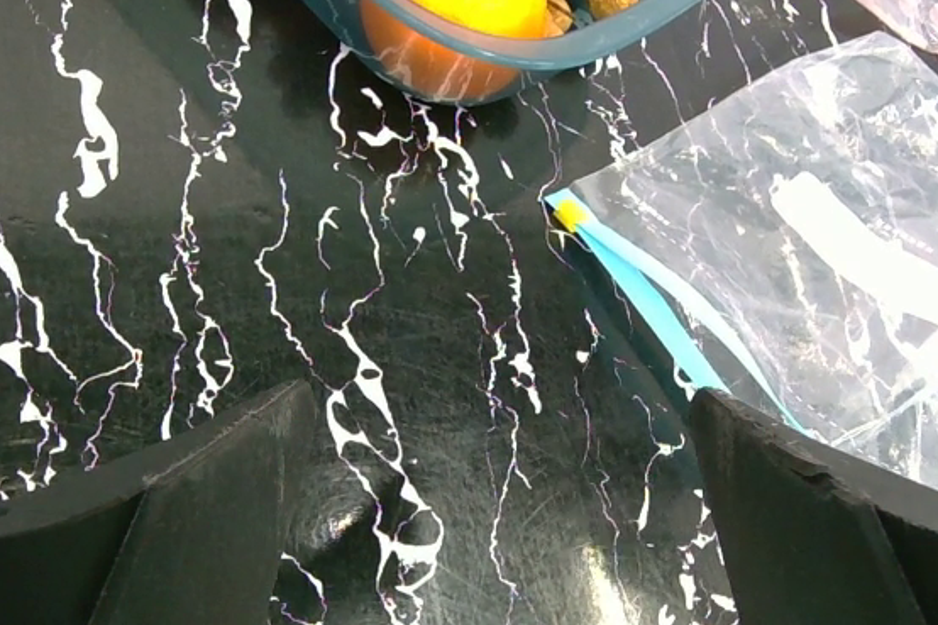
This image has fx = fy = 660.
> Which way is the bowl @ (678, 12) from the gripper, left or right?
right
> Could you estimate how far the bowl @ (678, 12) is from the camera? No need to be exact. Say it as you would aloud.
twenty-eight centimetres
